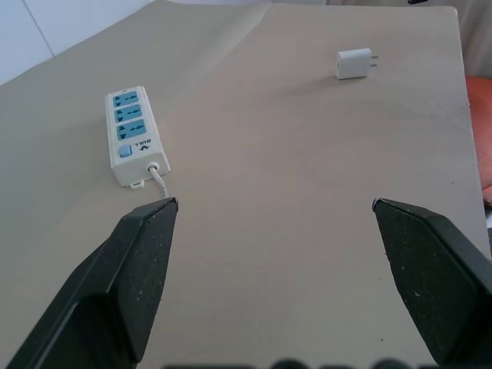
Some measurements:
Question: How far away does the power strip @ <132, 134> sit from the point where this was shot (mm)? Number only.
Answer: 334

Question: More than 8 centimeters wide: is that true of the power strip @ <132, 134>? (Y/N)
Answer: N

